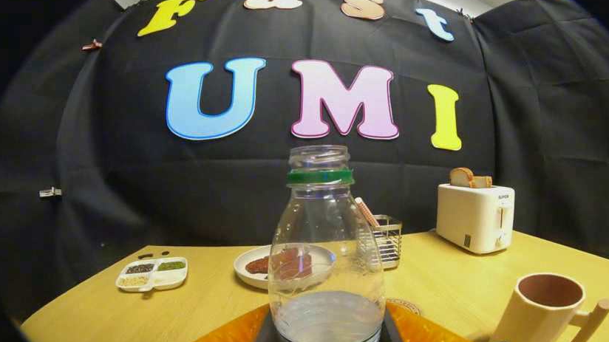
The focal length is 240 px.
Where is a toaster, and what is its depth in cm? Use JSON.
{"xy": [475, 217], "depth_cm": 45.7}
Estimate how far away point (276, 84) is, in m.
0.59
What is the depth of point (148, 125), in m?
0.50
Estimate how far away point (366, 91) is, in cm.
66.4
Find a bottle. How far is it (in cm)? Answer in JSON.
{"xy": [327, 285], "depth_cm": 10.0}
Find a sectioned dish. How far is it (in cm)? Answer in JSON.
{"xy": [153, 275], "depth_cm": 34.4}
